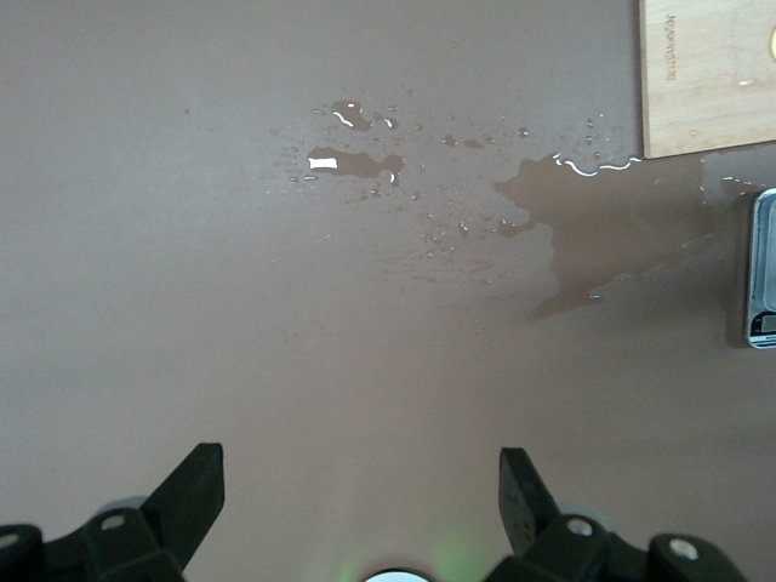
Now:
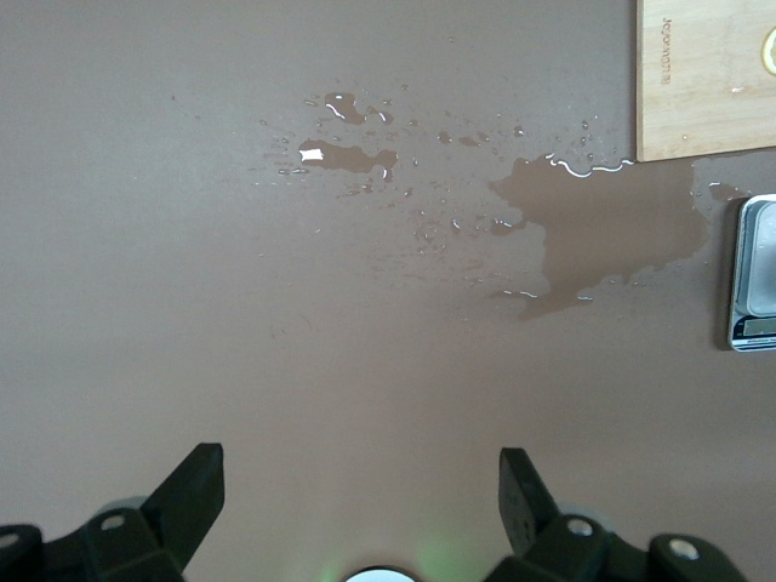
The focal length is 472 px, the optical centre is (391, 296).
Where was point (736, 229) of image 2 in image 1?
[750, 224]
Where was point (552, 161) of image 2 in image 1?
[558, 161]
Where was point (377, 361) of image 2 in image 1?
[389, 364]
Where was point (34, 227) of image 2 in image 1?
[58, 239]
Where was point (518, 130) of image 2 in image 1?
[523, 131]
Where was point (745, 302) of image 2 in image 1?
[761, 297]
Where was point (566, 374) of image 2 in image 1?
[579, 373]
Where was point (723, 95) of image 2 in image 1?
[731, 88]
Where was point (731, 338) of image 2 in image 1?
[749, 335]
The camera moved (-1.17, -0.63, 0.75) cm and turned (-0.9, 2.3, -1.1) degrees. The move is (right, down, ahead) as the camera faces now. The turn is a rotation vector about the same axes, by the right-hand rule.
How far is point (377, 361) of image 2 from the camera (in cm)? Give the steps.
Match in image 1: (389, 364)
Lens distortion: small
Corrected for the turn = (389, 364) rotated by (0.9, -2.3, 1.1) degrees = (369, 356)
Shift in x = 369 - 377 = -8 px, too small to triangulate
Estimated depth ≈ 62.8 cm
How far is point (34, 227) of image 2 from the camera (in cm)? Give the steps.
Match in image 1: (58, 239)
Lens distortion: small
Corrected for the turn = (58, 239) rotated by (0.9, -2.3, 1.1) degrees = (29, 223)
Shift in x = 29 - 34 = -5 px, too small to triangulate
Estimated depth ≈ 57.4 cm
